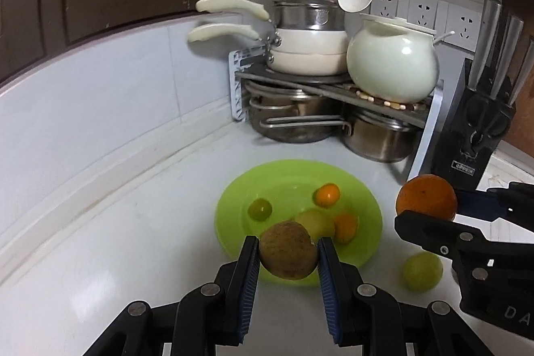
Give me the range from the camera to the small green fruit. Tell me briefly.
Estimated at 12.6 in.
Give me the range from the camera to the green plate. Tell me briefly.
Estimated at 13.4 in.
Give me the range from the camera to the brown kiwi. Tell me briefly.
Estimated at 4.0 in.
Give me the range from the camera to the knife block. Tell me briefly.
Estimated at 11.2 in.
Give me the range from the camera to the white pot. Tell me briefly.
Estimated at 11.9 in.
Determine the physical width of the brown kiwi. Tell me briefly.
0.9 in
